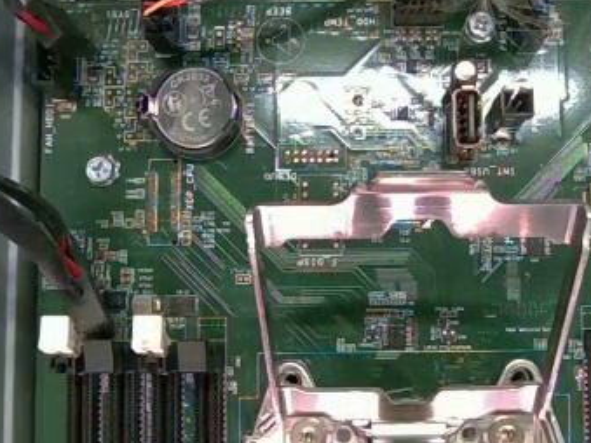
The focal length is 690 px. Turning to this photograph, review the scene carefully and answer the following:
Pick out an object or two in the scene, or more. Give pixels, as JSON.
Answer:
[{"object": "cpu cover", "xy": [421, 211]}]

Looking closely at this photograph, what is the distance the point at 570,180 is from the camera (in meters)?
0.164

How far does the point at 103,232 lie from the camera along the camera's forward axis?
0.175 meters

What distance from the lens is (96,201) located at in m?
0.176

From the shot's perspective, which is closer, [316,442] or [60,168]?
[316,442]

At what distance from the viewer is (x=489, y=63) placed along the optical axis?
0.558 ft

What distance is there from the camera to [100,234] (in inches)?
6.89

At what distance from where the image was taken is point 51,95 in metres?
0.179

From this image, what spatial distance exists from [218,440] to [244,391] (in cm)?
1.3

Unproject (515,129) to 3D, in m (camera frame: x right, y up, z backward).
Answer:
(0.054, 0.023, -0.167)

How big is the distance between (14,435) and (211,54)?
103 millimetres

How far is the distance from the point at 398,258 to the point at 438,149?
0.029 metres

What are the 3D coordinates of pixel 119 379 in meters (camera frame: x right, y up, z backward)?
(-0.041, -0.037, -0.165)

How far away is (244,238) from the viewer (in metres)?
0.171

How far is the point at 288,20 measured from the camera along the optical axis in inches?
6.99

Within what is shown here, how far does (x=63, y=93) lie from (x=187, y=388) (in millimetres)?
78
